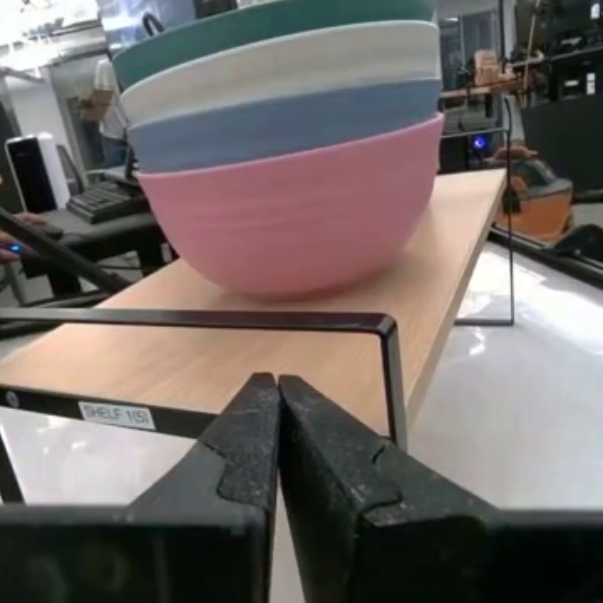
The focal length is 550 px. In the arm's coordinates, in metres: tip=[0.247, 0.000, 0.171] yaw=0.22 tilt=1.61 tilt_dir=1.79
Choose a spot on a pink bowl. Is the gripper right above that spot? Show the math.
Pink bowl: pixel (288, 225)
Spot straight below the gripper: below the image
Error right in the image ≈ 0.019 m
Error up in the image ≈ 0.133 m
Image right, in the arm's axes = (cos(yaw), sin(yaw)) = (cos(0.22), sin(0.22)) = (0.976, 0.218)
Image up, in the arm's axes = (-sin(yaw), cos(yaw)) = (-0.218, 0.976)
Move = error right * image right + error up * image up = 0.019 * (0.976, 0.218) + 0.133 * (-0.218, 0.976) = (-0.010, 0.134) m
Goal = tip + move = (0.247, 0.000) + (-0.010, 0.134) = (0.237, 0.134) m
Distance to move = sqrt((-0.010)^2 + 0.134^2) = 0.134 m
Lined up (within 0.02 m)? 0.134 >= 0.02, so no
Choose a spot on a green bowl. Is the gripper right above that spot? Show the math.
Green bowl: pixel (210, 34)
Spot straight below the gripper: below the image
Error right in the image ≈ 0.001 m
Error up in the image ≈ 0.130 m
Image right, in the arm's axes = (cos(yaw), sin(yaw)) = (cos(0.22), sin(0.22)) = (0.976, 0.218)
Image up, in the arm's axes = (-sin(yaw), cos(yaw)) = (-0.218, 0.976)
Move = error right * image right + error up * image up = 0.001 * (0.976, 0.218) + 0.130 * (-0.218, 0.976) = (-0.027, 0.127) m
Goal = tip + move = (0.247, 0.000) + (-0.027, 0.127) = (0.220, 0.127) m
Distance to move = sqrt((-0.027)^2 + 0.127^2) = 0.130 m
Lined up (within 0.02 m)? 0.130 >= 0.02, so no
